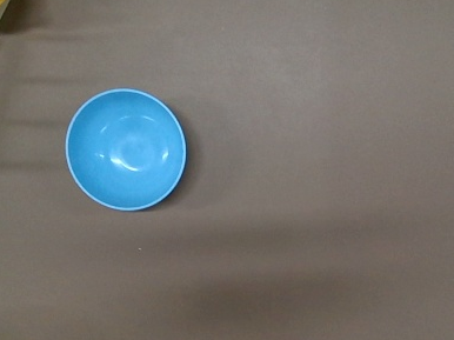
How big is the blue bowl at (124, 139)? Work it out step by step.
Actual size ≈ 13.4 cm
Opposite edges: (125, 90), (125, 210)
Apparent size = 210 − 90 = 120 px
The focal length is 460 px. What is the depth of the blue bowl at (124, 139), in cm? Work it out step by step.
Depth = focal length × actual size / apparent size = 460 × 13.4 / 120 = 51.4 cm
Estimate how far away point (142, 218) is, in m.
0.565
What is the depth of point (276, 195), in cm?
56.1
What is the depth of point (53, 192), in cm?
56.1
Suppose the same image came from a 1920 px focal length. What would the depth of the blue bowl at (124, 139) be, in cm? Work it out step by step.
Depth = focal length × actual size / apparent size = 1920 × 13.4 / 120 = 214.4 cm
